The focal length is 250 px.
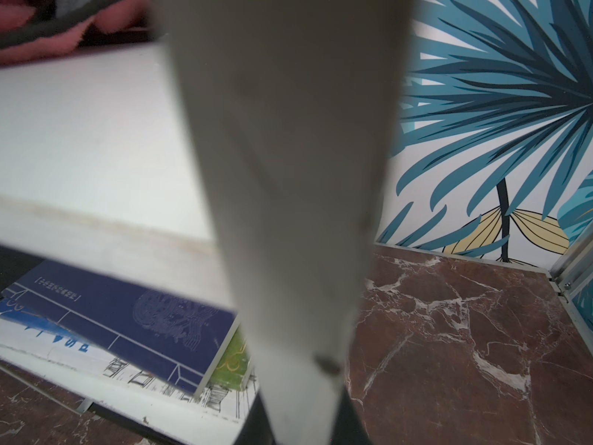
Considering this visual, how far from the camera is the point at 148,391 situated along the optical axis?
6.48 inches

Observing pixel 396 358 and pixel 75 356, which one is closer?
pixel 75 356

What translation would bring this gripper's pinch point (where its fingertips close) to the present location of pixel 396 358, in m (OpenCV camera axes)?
(0.139, 0.130, 0.257)

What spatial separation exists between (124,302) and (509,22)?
0.498 meters

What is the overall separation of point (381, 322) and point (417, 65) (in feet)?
1.179

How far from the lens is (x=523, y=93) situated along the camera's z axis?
1.100ft

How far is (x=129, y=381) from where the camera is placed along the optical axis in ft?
0.551

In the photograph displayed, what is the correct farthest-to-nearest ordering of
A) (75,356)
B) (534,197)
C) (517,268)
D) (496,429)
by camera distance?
(517,268)
(534,197)
(496,429)
(75,356)

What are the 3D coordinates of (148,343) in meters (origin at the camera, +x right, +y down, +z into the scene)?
(-0.097, 0.074, 0.167)

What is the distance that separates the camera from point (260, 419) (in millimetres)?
66

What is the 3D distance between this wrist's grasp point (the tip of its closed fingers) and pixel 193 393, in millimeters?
90

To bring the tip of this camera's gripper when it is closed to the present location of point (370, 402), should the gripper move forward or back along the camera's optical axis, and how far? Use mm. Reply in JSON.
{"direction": "back", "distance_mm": 21}

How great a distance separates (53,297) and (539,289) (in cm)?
65.0

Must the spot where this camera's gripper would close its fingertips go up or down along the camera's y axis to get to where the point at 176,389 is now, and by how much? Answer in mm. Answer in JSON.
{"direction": "down", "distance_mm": 49}

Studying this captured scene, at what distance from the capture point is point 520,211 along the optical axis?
42.9 cm

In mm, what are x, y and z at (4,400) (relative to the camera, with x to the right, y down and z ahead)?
(-379, 215, 334)

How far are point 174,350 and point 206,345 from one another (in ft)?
0.067

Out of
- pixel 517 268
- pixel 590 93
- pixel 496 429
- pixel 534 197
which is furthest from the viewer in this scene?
pixel 517 268

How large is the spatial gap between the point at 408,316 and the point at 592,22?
411 mm

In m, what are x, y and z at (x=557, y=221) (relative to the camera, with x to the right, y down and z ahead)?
(0.452, -0.003, 0.423)

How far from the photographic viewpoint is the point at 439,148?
1.328 ft

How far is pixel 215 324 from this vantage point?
0.173 metres

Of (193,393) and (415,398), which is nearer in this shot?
(193,393)

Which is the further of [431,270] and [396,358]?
[431,270]

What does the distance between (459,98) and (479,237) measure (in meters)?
0.258

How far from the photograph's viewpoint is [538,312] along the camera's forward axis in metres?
0.395

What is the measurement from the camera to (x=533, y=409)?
0.305m
